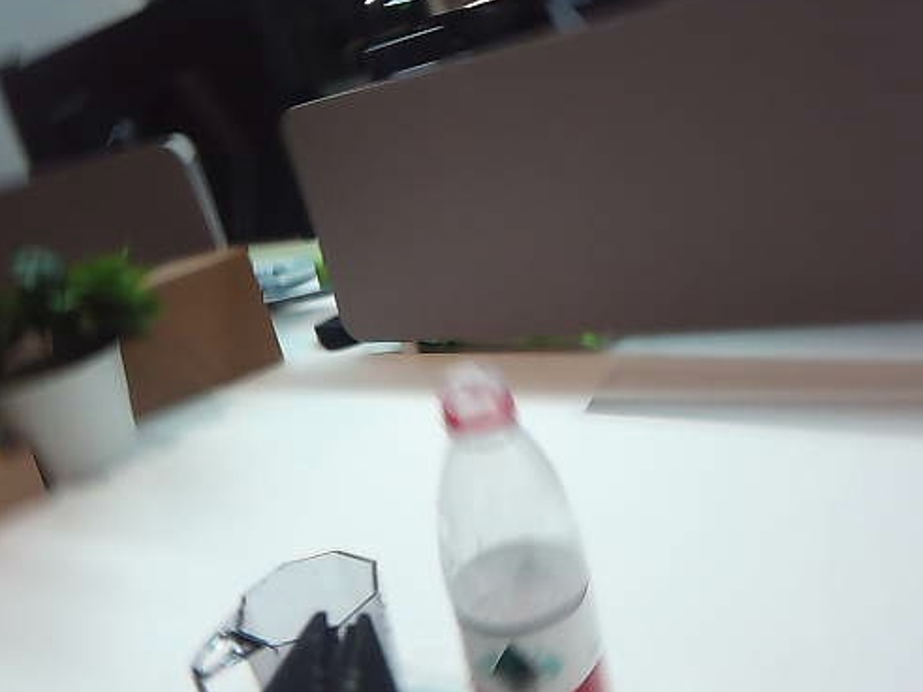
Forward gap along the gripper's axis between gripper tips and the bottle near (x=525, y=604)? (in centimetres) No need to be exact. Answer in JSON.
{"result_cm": 18}
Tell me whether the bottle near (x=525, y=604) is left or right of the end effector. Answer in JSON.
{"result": "right"}
